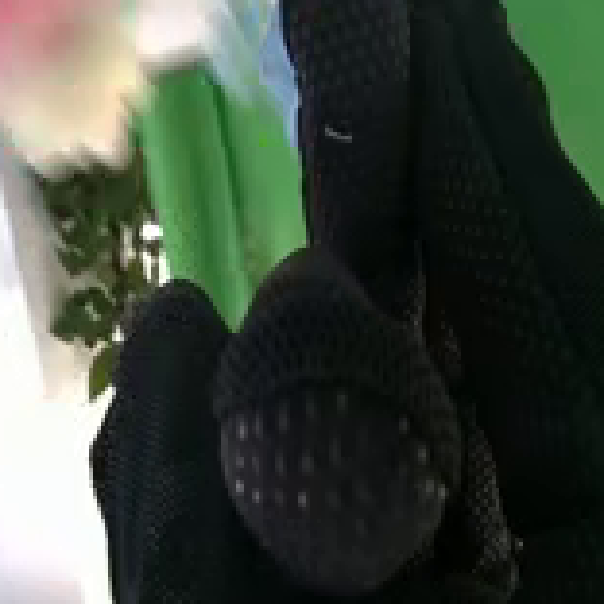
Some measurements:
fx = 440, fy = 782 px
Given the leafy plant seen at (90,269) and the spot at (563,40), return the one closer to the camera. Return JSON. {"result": "spot at (563,40)"}
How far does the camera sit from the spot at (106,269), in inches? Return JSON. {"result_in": 110.3}
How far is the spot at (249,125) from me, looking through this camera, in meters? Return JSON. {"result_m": 1.296}
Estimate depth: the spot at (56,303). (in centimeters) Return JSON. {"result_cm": 268.7}
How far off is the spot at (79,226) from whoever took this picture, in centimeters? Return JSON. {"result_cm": 266.6}
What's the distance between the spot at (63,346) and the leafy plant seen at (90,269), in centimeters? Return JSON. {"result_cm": 30.6}
